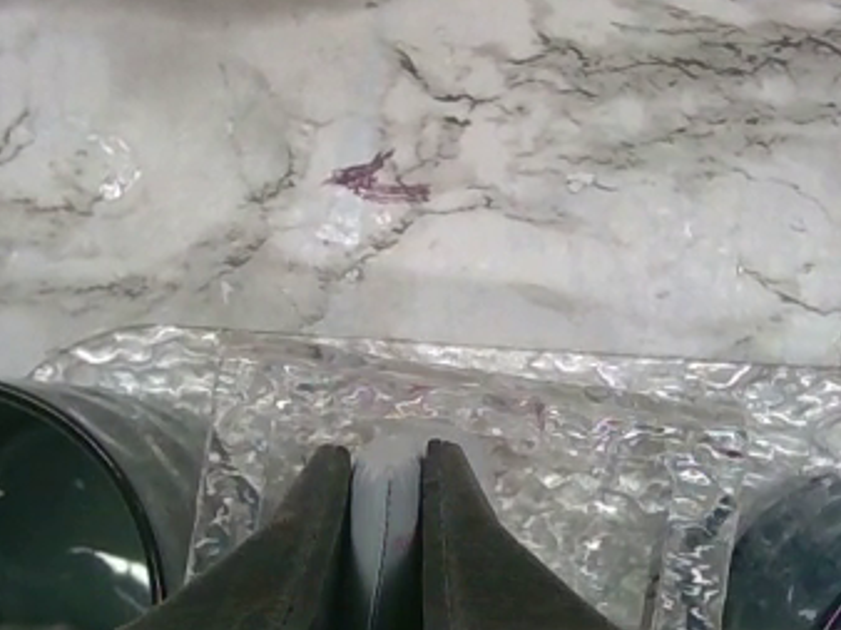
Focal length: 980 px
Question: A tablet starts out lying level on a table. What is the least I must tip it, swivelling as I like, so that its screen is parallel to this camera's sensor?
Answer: Approx. 5°.

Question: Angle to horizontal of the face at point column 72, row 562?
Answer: Approx. 3°.

